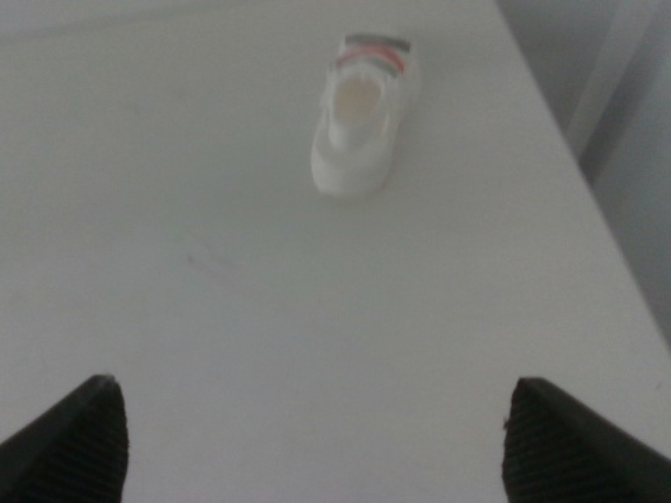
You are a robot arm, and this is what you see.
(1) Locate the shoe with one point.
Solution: 364,119
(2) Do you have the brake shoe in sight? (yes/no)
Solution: no
